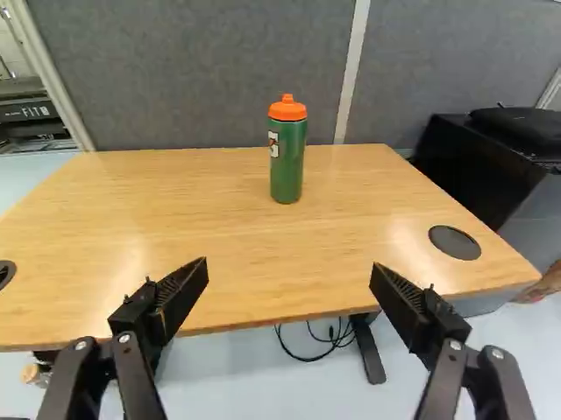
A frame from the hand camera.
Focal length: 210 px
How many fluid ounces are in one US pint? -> 16 fluid ounces
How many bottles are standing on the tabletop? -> There is one bottle on the tabletop.
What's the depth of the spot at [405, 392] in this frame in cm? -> 78.8 centimetres
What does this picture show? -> A robot-style gripper's two black fingers are in front of a light wooden table with a bottle standing on it, against grey partition panels.
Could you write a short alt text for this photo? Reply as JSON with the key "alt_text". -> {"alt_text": "A green bottle with an orange lid standing on a wooden table, with black gripper fingers in the foreground"}
